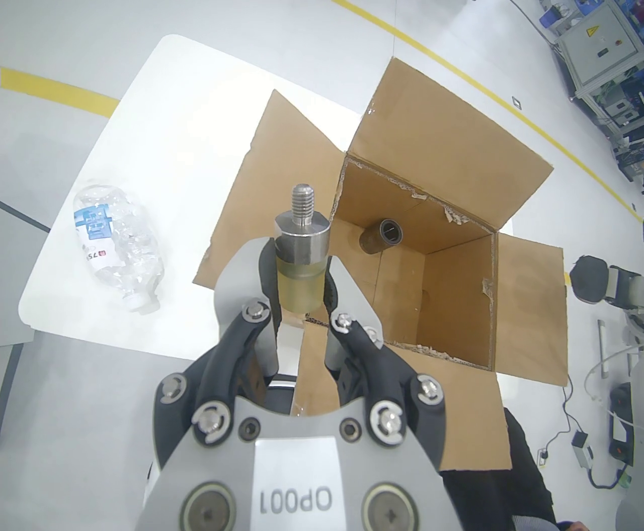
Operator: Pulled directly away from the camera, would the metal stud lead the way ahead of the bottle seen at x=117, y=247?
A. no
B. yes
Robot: A
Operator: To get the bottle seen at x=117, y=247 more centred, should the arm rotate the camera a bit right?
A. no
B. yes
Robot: A
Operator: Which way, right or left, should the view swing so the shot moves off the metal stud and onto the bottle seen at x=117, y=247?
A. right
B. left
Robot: B
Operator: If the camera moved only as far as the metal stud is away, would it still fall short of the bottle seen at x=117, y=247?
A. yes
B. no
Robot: A
